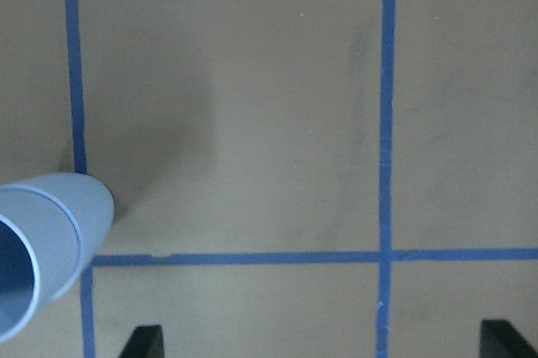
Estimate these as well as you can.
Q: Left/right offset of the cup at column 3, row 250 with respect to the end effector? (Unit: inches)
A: 7.9 in to the left.
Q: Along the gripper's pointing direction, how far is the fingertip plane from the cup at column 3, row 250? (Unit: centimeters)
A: Approximately 18.8 cm.
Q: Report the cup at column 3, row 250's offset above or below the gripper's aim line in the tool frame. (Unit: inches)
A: 1.3 in down.
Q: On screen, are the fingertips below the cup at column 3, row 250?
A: Yes.
